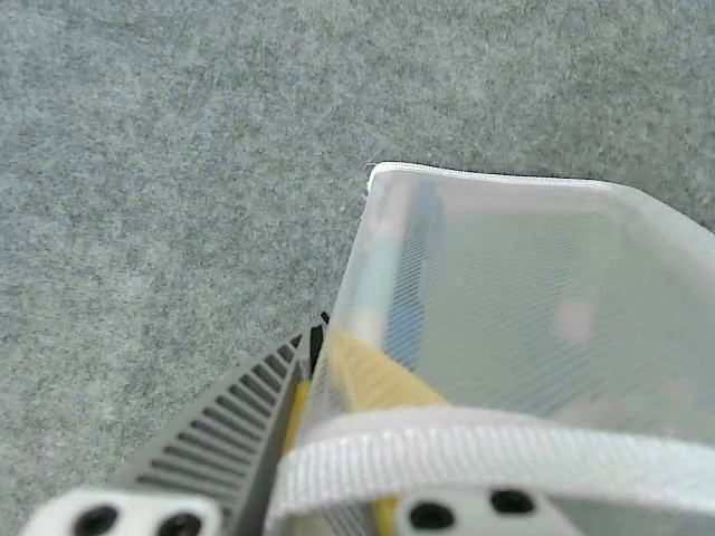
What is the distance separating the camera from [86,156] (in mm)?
236

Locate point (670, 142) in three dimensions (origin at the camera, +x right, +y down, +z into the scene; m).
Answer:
(0.177, -0.065, 0.274)

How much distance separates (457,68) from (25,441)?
27.9cm

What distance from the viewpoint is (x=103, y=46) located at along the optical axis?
0.765 ft

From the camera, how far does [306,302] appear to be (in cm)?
25.4

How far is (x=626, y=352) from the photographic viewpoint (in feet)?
0.579

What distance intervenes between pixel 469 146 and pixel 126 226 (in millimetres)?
174

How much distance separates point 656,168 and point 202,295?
249 millimetres

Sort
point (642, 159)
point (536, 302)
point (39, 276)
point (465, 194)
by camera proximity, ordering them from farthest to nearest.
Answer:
1. point (642, 159)
2. point (39, 276)
3. point (465, 194)
4. point (536, 302)

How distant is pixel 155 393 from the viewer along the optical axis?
0.248 meters

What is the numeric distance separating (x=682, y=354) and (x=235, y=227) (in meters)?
0.191

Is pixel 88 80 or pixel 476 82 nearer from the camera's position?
pixel 88 80

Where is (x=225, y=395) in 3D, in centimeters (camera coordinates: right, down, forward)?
(-1.7, 2.0, 7.4)

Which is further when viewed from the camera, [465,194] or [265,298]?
[265,298]

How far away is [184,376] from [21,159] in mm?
126

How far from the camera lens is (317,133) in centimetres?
24.8

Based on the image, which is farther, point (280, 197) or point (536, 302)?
point (280, 197)

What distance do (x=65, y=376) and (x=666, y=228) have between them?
27.4cm

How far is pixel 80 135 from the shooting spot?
0.235 metres

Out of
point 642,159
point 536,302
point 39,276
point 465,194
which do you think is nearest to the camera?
point 536,302

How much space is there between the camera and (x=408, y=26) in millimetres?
250

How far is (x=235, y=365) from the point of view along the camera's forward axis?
25.2 centimetres

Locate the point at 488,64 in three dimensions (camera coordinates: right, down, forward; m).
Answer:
(0.073, -0.100, 0.257)
